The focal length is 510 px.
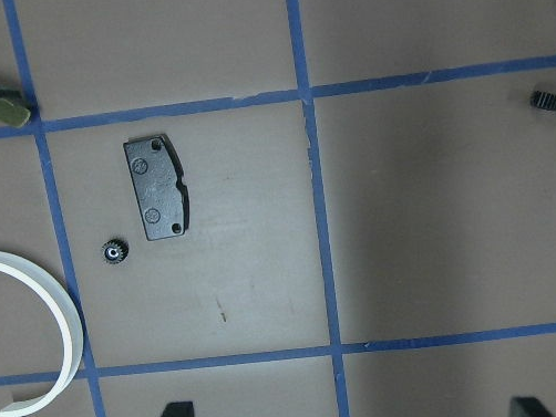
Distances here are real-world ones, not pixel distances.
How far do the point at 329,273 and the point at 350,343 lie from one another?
7.2 centimetres

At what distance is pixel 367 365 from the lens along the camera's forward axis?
1.589ft

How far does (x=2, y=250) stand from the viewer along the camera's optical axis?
1.628ft

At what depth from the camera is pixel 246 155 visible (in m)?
0.458

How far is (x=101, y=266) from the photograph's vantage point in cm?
49.0

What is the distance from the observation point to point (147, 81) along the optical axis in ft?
1.491

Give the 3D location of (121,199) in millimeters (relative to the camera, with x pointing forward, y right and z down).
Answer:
(476, -142, -8)

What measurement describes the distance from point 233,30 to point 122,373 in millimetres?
339

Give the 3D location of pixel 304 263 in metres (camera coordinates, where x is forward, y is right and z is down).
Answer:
(0.472, 0.024, 0.051)

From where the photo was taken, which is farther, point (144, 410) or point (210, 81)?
point (144, 410)

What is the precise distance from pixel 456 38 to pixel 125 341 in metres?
0.408

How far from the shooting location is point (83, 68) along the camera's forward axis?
1.501ft

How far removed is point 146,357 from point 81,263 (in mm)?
110

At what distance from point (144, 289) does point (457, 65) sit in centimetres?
34.5

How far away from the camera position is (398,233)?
0.459m

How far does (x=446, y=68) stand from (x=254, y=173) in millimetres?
188

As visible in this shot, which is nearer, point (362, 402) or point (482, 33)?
point (482, 33)

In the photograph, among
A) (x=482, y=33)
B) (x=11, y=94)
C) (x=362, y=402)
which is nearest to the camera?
(x=482, y=33)

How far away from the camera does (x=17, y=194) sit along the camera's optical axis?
0.484 m

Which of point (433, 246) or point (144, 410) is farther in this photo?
point (144, 410)

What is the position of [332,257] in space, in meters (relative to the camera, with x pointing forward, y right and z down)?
(0.468, 0.050, 0.045)

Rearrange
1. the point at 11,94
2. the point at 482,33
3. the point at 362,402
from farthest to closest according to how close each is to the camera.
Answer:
the point at 362,402
the point at 11,94
the point at 482,33

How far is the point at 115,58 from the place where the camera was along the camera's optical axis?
453 mm
